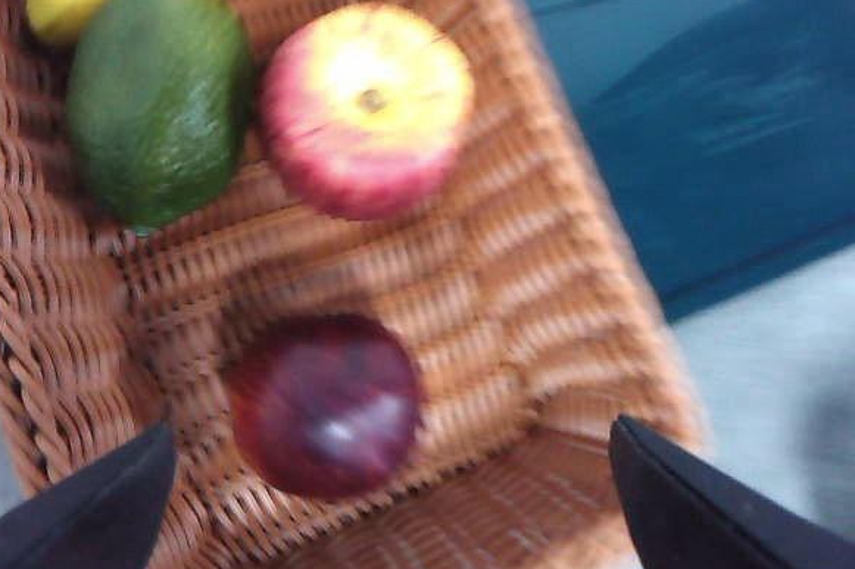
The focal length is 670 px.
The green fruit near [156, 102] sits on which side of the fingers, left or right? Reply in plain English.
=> Looks like left.
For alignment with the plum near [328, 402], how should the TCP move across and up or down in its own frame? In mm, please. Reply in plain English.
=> In gripper coordinates, pointing the fingers straight at the plum near [328, 402] calls for a shift of 20 millimeters left and 29 millimeters down.
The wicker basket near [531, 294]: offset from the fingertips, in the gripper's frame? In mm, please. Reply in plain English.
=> Measured from the fingertips in the gripper's frame, the wicker basket near [531, 294] lies 51 millimeters right, 23 millimeters down and 130 millimeters forward.
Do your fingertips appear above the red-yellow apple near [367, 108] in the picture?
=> No.
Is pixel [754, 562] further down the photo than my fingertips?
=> Yes.
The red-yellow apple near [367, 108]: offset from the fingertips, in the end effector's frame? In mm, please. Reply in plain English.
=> Using the gripper's own axes, the move from the fingertips to the red-yellow apple near [367, 108] is 10 millimeters left, 48 millimeters up and 109 millimeters forward.
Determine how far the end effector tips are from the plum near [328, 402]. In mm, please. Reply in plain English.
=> About 72 millimeters straight-line.
